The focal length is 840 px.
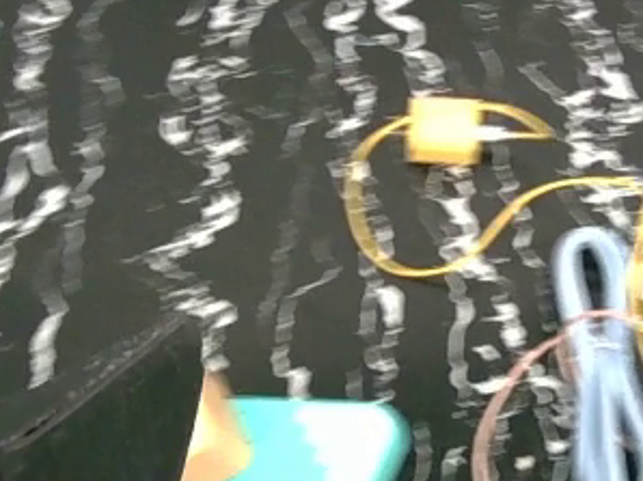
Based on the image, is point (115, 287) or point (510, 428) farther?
point (115, 287)

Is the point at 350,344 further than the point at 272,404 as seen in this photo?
Yes

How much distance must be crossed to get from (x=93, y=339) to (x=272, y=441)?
14.1 centimetres

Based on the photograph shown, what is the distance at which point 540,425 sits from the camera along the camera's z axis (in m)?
0.459

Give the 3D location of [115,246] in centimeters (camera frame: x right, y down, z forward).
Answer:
(-12.3, 0.4, 54.2)

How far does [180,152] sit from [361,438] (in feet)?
0.821

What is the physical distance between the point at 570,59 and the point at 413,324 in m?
0.245

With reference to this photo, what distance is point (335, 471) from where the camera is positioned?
16.22 inches

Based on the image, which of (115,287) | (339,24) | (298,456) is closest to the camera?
(298,456)

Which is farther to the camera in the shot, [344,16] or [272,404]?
[344,16]

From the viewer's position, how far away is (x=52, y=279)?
53.3cm

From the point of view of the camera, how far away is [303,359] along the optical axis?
0.493 meters

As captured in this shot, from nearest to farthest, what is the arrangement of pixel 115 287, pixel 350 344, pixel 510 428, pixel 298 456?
pixel 298 456, pixel 510 428, pixel 350 344, pixel 115 287

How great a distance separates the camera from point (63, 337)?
1.682 feet

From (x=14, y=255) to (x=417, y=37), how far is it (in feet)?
1.012

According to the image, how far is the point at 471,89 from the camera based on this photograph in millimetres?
589

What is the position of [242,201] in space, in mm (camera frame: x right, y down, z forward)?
(-48, -25, 552)

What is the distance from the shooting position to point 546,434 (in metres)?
0.455

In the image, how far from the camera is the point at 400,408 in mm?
472

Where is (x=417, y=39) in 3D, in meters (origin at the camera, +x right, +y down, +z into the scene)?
(0.071, -0.148, 0.617)

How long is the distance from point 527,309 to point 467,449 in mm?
94

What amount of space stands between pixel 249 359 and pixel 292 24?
0.872 ft

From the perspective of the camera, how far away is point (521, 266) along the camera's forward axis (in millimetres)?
512
